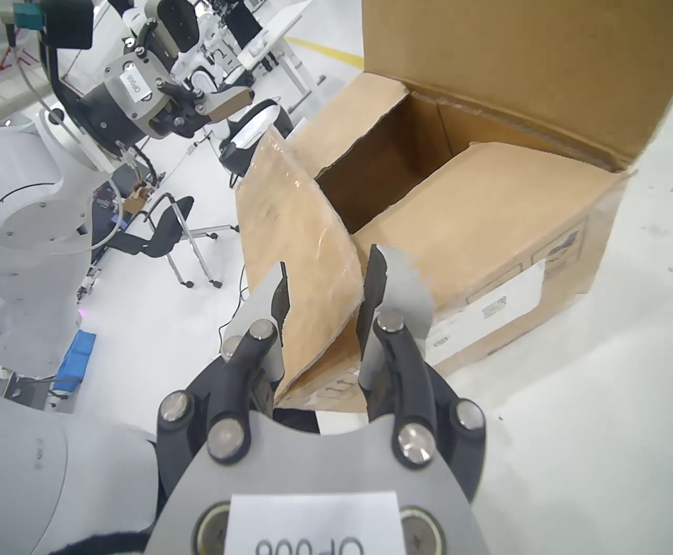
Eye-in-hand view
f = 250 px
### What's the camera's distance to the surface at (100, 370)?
2375mm or so.

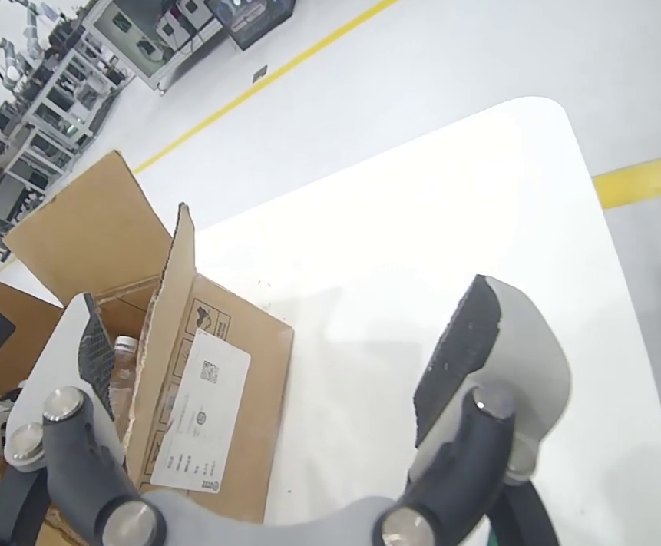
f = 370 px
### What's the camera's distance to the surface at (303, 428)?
377mm or so.

